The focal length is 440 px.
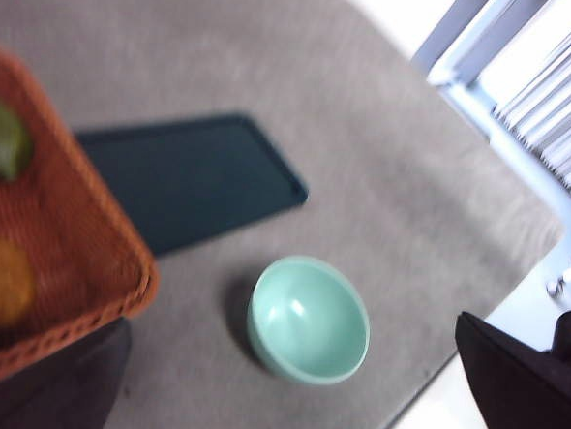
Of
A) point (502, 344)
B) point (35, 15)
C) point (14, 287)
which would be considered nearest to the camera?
point (502, 344)

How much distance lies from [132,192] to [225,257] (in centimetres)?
11.4

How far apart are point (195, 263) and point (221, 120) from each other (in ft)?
0.730

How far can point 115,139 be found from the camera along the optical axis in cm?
48.1

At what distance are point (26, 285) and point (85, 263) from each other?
2.28 inches

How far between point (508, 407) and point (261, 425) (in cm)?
31.9

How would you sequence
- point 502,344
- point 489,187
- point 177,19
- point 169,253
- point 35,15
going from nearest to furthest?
1. point 502,344
2. point 169,253
3. point 35,15
4. point 177,19
5. point 489,187

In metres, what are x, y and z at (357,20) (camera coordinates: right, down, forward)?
(0.169, -0.453, 1.036)

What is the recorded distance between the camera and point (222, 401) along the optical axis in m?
0.371

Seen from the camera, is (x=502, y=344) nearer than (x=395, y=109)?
Yes

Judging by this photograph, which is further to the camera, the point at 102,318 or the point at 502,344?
the point at 102,318

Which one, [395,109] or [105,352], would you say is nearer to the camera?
[105,352]

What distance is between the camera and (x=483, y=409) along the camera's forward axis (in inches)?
4.17

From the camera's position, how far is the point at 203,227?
1.529ft

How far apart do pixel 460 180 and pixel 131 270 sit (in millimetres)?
644

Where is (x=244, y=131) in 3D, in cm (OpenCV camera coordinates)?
(-5.5, -11.2, 59.1)

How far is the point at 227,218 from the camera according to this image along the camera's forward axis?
488 mm

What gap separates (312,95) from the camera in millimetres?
734

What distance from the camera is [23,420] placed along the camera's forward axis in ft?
0.268

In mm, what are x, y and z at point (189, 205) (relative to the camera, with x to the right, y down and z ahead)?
(-103, -9, 474)

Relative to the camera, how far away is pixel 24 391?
84 mm

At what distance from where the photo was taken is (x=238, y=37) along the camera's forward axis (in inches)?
28.91

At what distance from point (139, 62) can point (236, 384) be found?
1.390ft
